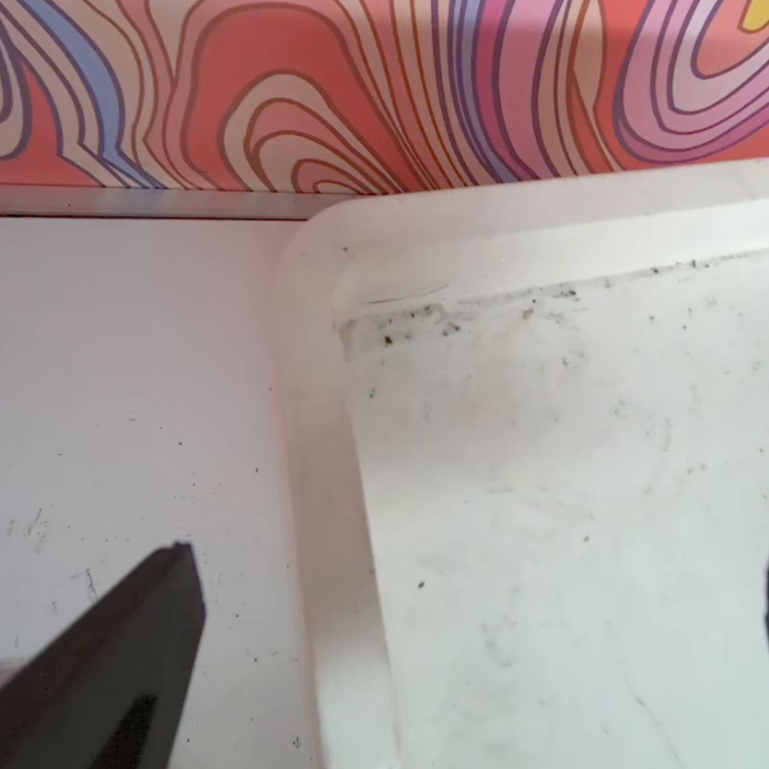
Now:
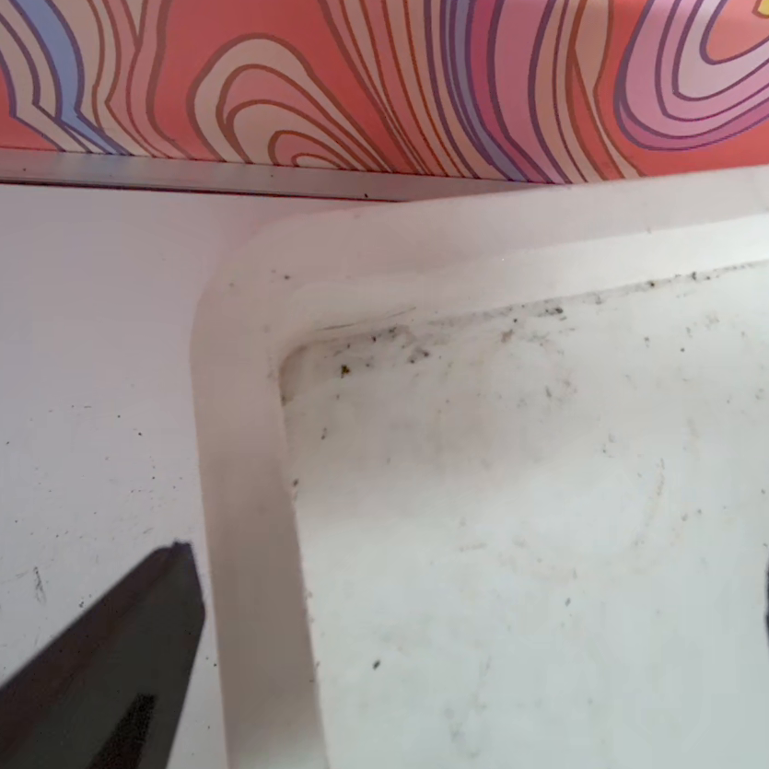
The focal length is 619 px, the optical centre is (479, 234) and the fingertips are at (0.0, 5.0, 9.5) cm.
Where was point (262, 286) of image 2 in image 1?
[324, 256]
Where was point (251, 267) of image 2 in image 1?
[315, 240]
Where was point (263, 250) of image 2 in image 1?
[323, 227]
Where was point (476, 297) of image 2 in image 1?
[500, 278]
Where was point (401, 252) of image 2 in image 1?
[436, 233]
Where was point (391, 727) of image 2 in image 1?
[437, 637]
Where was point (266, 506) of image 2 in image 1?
[334, 440]
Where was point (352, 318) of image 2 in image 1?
[394, 294]
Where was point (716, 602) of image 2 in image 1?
[718, 543]
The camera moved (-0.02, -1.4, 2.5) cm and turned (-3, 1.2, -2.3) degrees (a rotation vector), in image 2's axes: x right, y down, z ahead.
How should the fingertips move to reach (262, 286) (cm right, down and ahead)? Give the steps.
Match in image 1: (324, 256)
Lens distortion: small
Without the rotation = (324, 256) rotated by (3, -1.2, 2.3) degrees = (310, 217)
Parallax in y = 217 - 286 = -69 px
Pixels from centre = 217 - 234 = -17 px
Depth = (focal length * move down - pixels from centre * move ahead) / parallax = (619 * (-1.4) - (-17) * 2.5) / (-69) = (-866.6 - (-42.5)) / (-69) = -824.1 / (-69) = 11.9 cm
Right of the camera = (x - centre x) * depth / focal length = (262 - 479) * 11.9 / 619 = -4.2 cm
Down from the camera = (y - centre y) * depth / focal length = (286 - 234) * 11.9 / 619 = 1.0 cm
From the fingertips = (right, down, depth) - fingertips = (-4.2, 1.0, 11.9) - (0.0, 5.0, 9.5) = (-4.2, -4.0, 2.4) cm
If I closed now, would that point be between the fingertips? no
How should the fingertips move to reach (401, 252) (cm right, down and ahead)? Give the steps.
Match in image 1: (436, 233)
Lens distortion: small
Without the rotation = (436, 233) rotated by (3, -1.2, 2.3) degrees = (424, 199)
Parallax in y = 199 - 252 = -53 px
Pixels from centre = 199 - 234 = -35 px
Depth = (focal length * move down - pixels from centre * move ahead) / parallax = (619 * (-1.4) - (-35) * 2.5) / (-53) = (-866.6 - (-87.5)) / (-53) = -779.1 / (-53) = 14.7 cm
Right of the camera = (x - centre x) * depth / focal length = (401 - 479) * 14.7 / 619 = -1.9 cm
Down from the camera = (y - centre y) * depth / focal length = (252 - 234) * 14.7 / 619 = 0.4 cm
From the fingertips = (right, down, depth) - fingertips = (-1.9, 0.4, 14.7) - (0.0, 5.0, 9.5) = (-1.9, -4.6, 5.2) cm
If I closed now, would that point be between the fingertips? no
